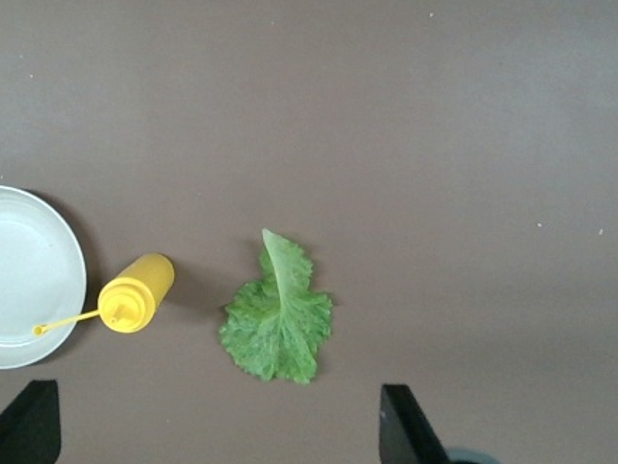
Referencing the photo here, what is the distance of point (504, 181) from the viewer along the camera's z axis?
593 mm

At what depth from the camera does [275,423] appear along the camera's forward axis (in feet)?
2.020

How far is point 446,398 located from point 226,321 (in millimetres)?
252

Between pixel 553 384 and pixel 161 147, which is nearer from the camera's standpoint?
pixel 161 147

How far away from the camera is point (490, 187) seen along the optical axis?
594 millimetres

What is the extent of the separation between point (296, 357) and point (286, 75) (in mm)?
299

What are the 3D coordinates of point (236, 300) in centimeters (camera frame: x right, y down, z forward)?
(-7.8, 7.3, 59.0)

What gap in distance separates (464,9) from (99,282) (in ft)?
1.594

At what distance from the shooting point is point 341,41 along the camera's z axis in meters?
0.568

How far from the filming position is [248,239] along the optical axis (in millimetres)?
590

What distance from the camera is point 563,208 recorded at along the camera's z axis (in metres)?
0.600

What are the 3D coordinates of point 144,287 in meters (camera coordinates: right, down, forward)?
(-0.138, 0.047, 0.453)

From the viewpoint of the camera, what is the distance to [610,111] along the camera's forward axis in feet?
1.934

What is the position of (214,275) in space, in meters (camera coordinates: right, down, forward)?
(-0.104, 0.046, 0.593)

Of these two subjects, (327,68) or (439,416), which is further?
(439,416)

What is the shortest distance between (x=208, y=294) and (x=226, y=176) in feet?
0.430

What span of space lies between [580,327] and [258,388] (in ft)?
1.156

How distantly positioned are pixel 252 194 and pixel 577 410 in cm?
42.2

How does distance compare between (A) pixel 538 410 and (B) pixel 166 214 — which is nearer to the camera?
(B) pixel 166 214

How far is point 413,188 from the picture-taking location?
59.0 centimetres

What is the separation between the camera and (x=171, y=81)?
1.854 ft
